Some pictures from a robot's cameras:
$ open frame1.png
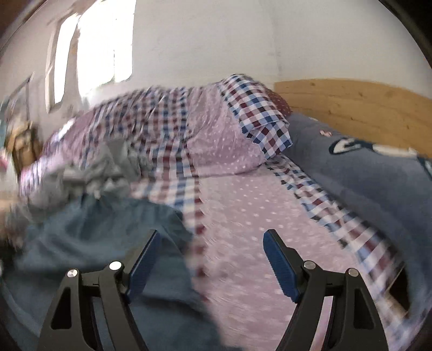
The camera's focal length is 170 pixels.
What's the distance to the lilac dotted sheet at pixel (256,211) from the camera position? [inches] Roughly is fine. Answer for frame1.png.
~14 in
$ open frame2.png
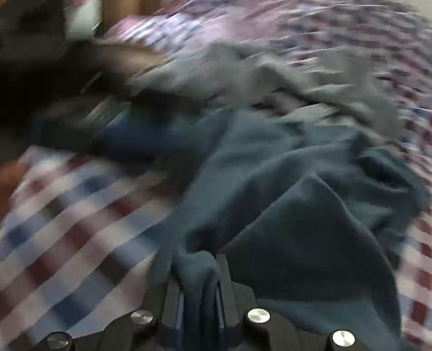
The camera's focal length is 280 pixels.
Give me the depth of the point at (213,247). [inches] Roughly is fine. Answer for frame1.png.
~11 in
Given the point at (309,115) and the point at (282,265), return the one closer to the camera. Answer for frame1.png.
the point at (282,265)
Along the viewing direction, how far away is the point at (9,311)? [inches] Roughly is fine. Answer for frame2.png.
~6 in
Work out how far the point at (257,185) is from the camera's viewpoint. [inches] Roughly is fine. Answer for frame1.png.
~18 in
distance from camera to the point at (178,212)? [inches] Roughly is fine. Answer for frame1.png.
~14 in
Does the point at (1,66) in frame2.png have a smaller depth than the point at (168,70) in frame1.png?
yes
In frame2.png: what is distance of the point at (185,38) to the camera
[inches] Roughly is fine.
~28 in
